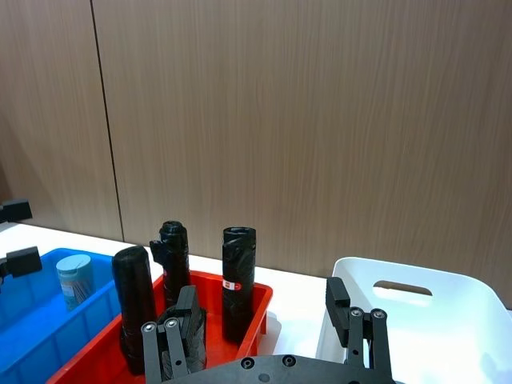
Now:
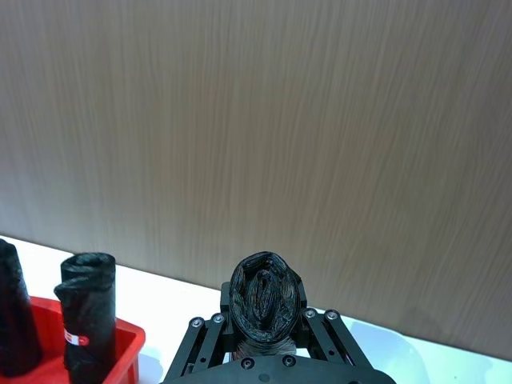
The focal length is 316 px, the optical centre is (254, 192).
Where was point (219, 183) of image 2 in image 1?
[308, 184]
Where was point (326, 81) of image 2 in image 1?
[389, 99]
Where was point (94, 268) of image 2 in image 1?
[246, 233]
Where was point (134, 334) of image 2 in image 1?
[265, 290]
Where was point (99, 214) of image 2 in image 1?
[210, 218]
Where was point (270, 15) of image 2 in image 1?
[345, 60]
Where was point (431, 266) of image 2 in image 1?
[488, 235]
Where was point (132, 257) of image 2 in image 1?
hidden
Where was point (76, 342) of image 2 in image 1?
[232, 287]
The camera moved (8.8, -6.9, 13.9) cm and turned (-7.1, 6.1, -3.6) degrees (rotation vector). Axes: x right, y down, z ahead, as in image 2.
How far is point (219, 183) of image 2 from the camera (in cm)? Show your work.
In image 1: (308, 184)
Lens distortion: small
Corrected for the turn = (308, 184) rotated by (7.1, -6.1, 3.6) degrees = (276, 147)
Parallax in x = 276 - 219 = 57 px
Pixels from centre = 276 - 254 = 22 px
Depth = (focal length * move right - pixels from centre * move ahead) / parallax = (316 * 8.8 - 22 * 13.9) / 57 = (2780.8 - 305.8) / 57 = 2475 / 57 = 43.4 cm
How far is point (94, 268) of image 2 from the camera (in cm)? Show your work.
In image 1: (246, 233)
Lens distortion: small
Corrected for the turn = (246, 233) rotated by (7.1, -6.1, 3.6) degrees = (211, 192)
Parallax in x = 211 - 94 = 117 px
Pixels from centre = 211 - 254 = -43 px
Depth = (focal length * move right - pixels from centre * move ahead) / parallax = (316 * 8.8 - (-43) * 13.9) / 117 = (2780.8 - (-597.7)) / 117 = 3378.5 / 117 = 28.9 cm
